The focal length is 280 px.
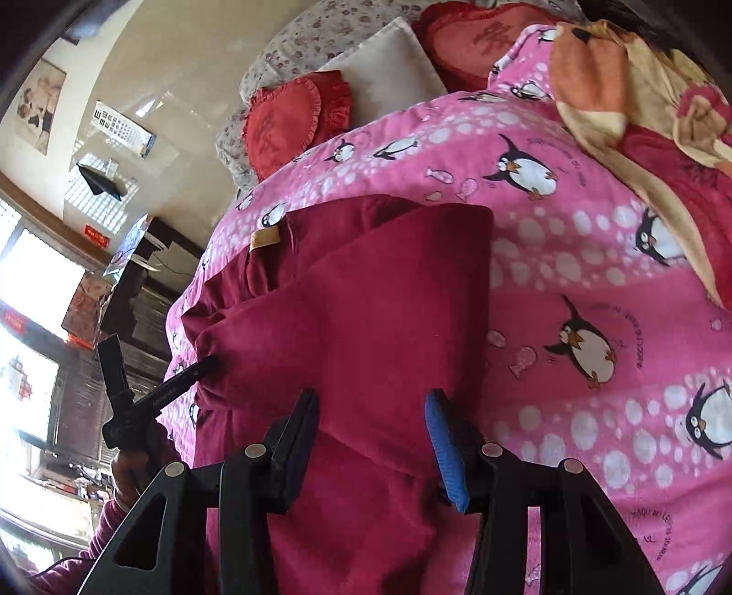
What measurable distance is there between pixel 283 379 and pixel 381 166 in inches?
8.27

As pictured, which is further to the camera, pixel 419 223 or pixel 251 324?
pixel 251 324

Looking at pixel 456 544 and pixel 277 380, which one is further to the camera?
pixel 277 380

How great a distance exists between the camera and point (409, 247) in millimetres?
153

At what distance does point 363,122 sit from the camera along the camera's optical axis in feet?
1.702

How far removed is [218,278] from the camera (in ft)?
1.149

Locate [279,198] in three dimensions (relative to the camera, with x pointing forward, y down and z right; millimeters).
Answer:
(360, -180, -126)

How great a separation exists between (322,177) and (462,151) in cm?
17.4

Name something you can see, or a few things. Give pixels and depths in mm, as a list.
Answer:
- garment (366, 321): 173 mm

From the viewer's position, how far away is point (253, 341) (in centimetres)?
26.9

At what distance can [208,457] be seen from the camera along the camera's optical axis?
29.7 centimetres

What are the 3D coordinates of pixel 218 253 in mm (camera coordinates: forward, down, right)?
(399, -115, -240)

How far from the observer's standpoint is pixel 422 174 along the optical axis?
20.3 cm

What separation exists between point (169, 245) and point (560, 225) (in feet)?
6.556

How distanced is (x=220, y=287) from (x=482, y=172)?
0.341 meters

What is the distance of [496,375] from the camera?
0.149 metres

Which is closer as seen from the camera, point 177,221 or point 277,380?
point 277,380

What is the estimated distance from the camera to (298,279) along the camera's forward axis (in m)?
0.239
